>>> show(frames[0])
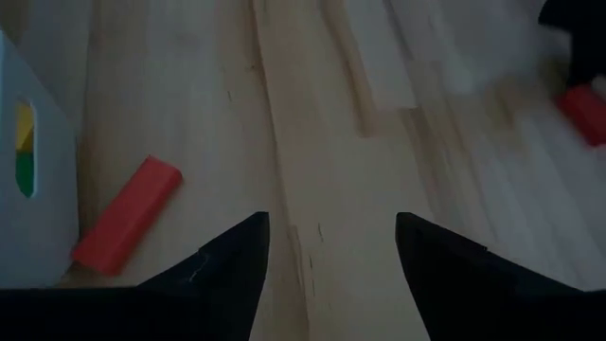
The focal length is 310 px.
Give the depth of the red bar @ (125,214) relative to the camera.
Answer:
Around 19.2cm.
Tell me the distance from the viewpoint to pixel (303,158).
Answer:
Close to 24.3cm.
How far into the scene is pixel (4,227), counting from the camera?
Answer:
I'd say 12.9cm.
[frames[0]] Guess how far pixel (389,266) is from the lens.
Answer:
I'd estimate 22.3cm.
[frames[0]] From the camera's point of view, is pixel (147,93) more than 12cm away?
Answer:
yes
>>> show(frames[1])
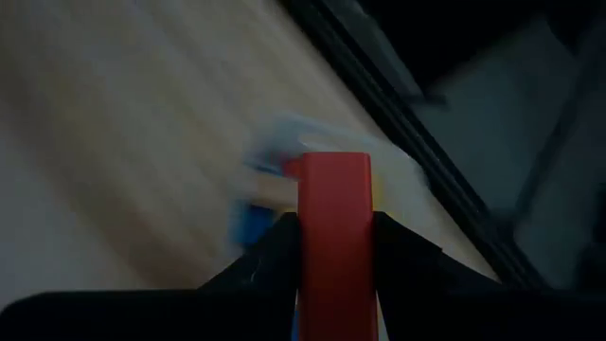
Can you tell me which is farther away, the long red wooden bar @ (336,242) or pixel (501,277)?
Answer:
Pixel (501,277) is the more distant one.
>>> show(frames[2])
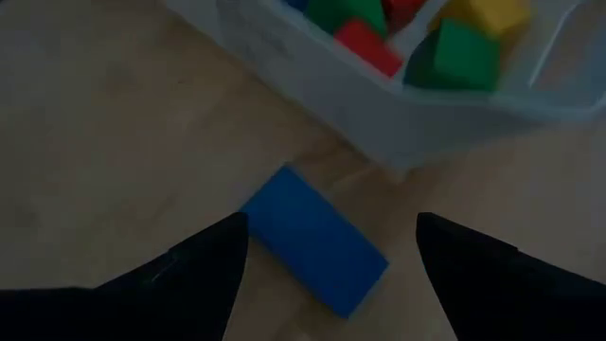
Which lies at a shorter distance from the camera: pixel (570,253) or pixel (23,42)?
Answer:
That's pixel (23,42).
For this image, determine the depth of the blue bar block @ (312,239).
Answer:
12.8cm.
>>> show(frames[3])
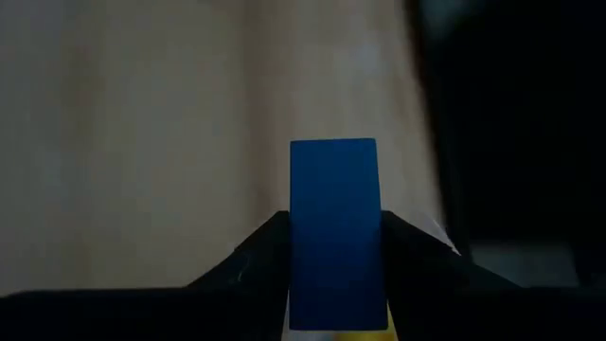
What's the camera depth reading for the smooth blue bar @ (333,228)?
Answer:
It's about 9.3cm away.
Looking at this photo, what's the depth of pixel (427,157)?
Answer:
I'd estimate 40.5cm.
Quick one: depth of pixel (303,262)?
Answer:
Maybe 9.1cm.
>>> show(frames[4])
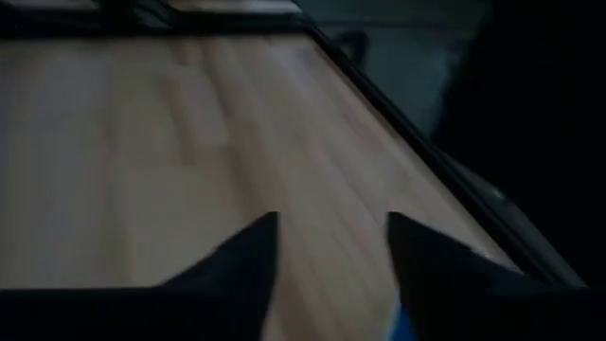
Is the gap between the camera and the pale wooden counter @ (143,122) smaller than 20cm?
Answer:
no
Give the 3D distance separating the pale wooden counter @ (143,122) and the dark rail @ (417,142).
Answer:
Roughly 38.3cm in a straight line.
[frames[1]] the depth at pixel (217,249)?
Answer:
Roughly 24.9cm.
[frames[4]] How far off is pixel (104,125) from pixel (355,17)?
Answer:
Just about 327.8cm.
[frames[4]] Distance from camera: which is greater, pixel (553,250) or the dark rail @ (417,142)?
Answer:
That's pixel (553,250).
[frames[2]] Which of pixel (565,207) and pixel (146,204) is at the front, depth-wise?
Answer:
Pixel (146,204) sits closer.
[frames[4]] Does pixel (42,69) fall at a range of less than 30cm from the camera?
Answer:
no
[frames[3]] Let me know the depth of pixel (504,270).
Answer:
Maybe 39.7cm.
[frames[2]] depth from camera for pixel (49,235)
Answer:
That's 12.4cm.
